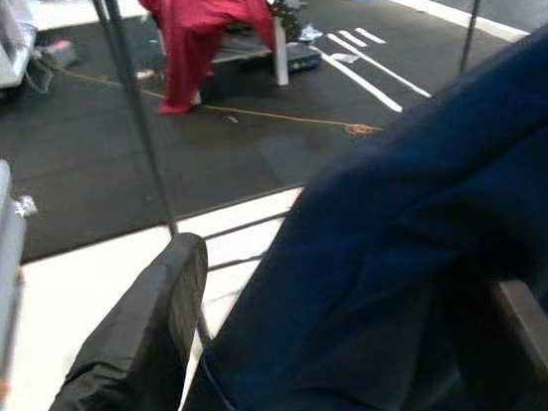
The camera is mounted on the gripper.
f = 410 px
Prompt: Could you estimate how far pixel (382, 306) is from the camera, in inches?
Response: 4

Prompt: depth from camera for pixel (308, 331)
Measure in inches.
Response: 4

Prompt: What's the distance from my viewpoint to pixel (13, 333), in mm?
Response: 1082

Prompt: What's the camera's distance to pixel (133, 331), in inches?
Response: 3

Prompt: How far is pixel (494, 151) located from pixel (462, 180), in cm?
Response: 1

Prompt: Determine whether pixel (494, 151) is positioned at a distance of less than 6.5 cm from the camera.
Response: No.

